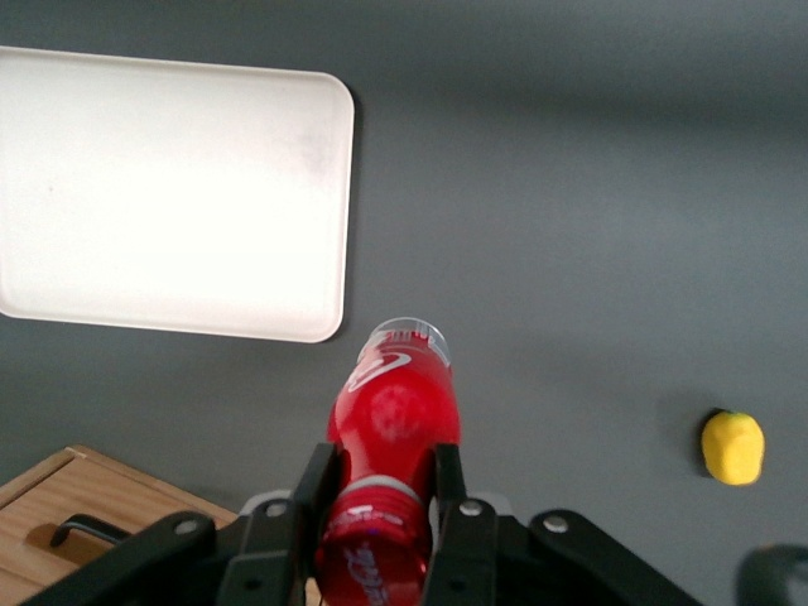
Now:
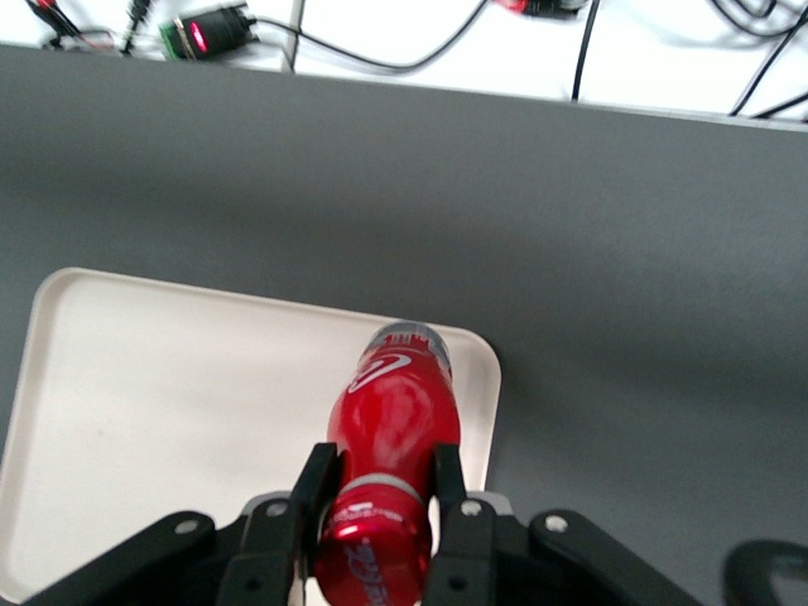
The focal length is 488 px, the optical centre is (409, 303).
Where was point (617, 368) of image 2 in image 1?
[439, 102]
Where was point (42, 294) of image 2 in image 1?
out of view
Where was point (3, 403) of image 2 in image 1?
out of view
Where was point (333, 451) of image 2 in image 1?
on the gripper
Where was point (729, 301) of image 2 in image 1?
[517, 44]
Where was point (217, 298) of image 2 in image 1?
[126, 69]
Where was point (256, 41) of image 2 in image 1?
out of view
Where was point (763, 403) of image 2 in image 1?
[540, 121]
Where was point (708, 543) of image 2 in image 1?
[504, 223]
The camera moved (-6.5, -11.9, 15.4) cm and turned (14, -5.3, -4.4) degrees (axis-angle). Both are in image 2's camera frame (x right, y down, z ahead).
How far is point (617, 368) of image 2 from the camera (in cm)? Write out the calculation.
Same point in image 1: (439, 102)
Lens distortion: small
Corrected for the turn = (439, 102) rotated by (-14, 5.3, 4.4) degrees = (492, 234)
Shift in y = 234 − 368 = -134 px
Pixels from centre = 234 − 303 = -69 px
Depth = (focal length × move down − pixels from centre × move ahead) ÷ shift = (488 × (-11.9) − (-69) × 15.4) ÷ (-134) = (-5807.2 − (-1062.6)) ÷ (-134) = -4744.6 ÷ (-134) = 35.4 cm
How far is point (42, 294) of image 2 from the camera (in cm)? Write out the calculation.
Same point in image 1: out of view, so can't triangulate
Depth ≈ 39.1 cm
